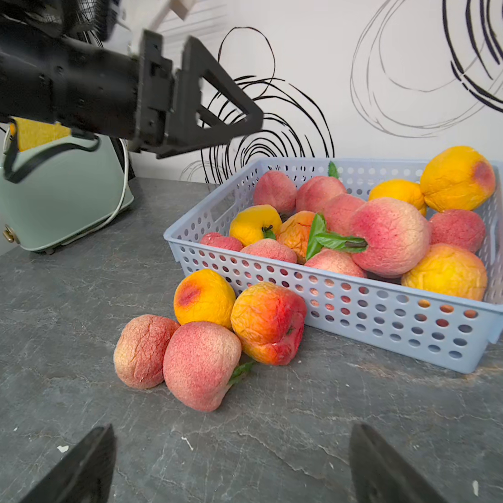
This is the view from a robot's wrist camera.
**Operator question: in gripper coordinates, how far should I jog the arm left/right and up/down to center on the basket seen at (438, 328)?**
163 mm right, then 62 mm down

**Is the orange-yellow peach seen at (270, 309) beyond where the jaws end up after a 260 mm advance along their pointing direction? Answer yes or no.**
No

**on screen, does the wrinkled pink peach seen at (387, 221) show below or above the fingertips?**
Above

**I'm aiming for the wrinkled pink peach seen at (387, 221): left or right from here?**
Right

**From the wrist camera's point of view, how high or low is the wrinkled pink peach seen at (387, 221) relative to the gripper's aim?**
4 mm up

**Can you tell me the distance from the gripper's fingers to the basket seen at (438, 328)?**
Approximately 220 mm

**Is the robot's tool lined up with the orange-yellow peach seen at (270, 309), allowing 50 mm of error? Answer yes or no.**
No

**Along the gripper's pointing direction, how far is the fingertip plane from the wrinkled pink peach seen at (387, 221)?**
Approximately 187 mm

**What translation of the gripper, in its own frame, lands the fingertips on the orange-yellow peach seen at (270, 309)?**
31 mm right, then 63 mm down, then 160 mm forward

